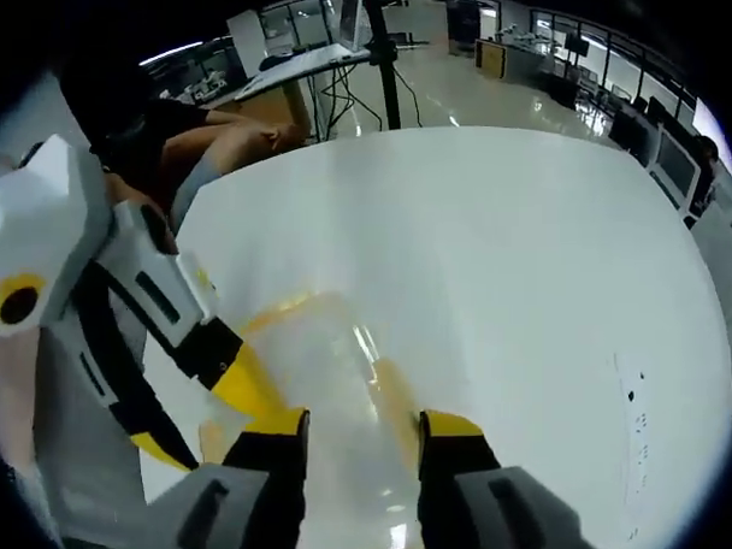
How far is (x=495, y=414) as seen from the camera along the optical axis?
0.161 m

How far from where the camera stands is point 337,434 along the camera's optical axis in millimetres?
173

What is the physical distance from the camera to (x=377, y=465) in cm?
15.5

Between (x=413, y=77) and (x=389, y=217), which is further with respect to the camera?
(x=413, y=77)

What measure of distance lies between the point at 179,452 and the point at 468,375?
215 millimetres

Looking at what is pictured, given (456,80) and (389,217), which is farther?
(456,80)

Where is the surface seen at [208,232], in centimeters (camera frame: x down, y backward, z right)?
(-6.7, -33.3, -24.2)

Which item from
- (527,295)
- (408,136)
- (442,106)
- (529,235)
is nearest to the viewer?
(527,295)

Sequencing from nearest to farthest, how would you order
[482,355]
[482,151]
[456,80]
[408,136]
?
1. [482,355]
2. [482,151]
3. [408,136]
4. [456,80]

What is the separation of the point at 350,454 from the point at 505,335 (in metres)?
0.165

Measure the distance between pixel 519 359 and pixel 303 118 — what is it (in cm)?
192.2

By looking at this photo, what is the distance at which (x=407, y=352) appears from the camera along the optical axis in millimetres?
203

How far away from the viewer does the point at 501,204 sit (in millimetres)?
280

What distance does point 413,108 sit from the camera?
6.134ft

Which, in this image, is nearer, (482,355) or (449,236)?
(482,355)

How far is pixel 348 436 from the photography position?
171mm

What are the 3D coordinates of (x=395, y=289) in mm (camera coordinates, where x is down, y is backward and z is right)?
(14, -237, 28)

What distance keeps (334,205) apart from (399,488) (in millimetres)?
313

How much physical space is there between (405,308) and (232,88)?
6.171ft

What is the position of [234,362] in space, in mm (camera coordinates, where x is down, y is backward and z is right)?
(38, -93, -57)

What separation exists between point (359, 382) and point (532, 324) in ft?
0.549

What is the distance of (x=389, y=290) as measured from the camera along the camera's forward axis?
0.778 ft

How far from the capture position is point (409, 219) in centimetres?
28.2
